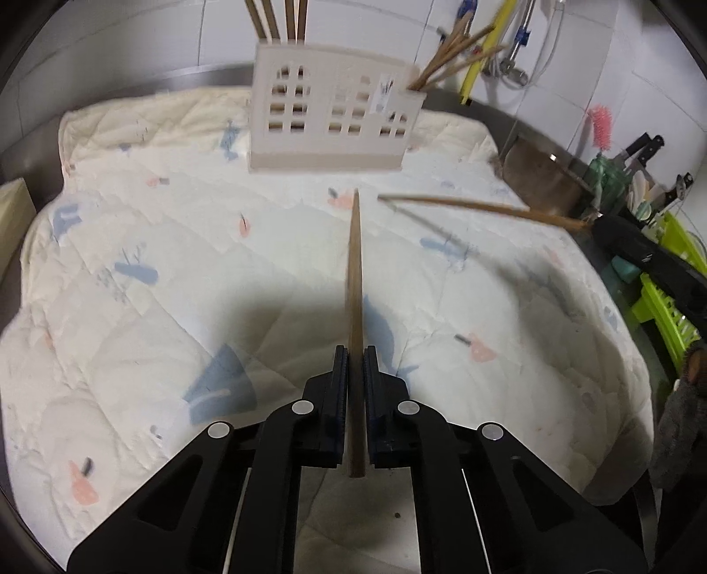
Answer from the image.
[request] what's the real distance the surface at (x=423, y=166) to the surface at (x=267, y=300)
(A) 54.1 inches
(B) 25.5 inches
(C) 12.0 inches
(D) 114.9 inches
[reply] C
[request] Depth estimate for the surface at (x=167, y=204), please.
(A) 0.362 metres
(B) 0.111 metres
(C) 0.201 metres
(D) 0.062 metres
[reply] C
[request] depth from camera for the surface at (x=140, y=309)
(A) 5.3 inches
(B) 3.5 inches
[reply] A
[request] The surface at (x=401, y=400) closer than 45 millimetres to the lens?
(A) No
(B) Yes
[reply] A
